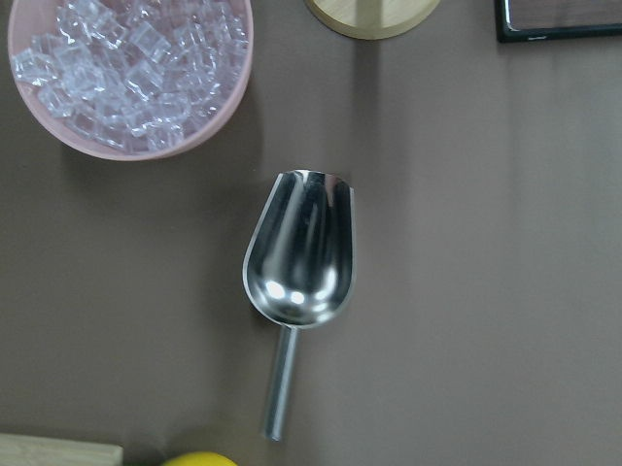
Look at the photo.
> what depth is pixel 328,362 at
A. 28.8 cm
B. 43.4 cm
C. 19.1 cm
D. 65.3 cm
B
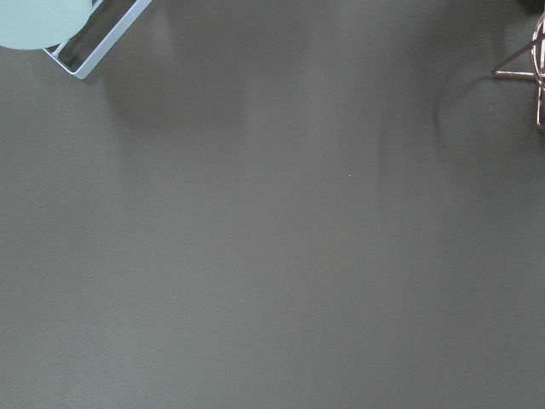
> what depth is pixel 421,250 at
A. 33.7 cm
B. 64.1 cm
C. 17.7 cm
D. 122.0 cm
A
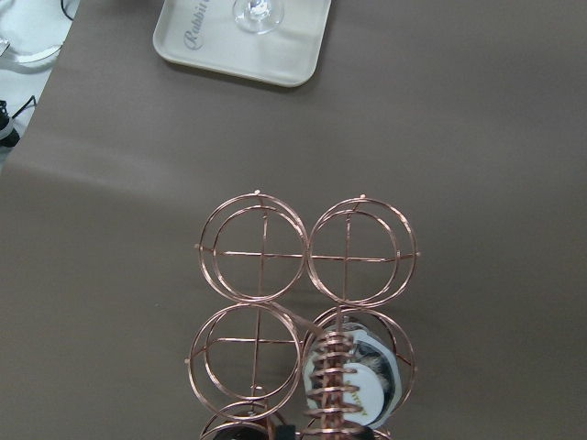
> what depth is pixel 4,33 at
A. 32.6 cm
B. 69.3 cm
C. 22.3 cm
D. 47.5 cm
B
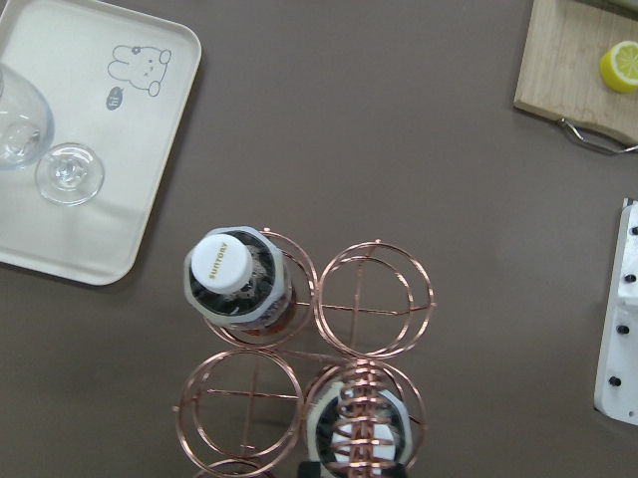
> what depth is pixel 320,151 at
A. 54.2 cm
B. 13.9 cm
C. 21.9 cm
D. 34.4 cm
A
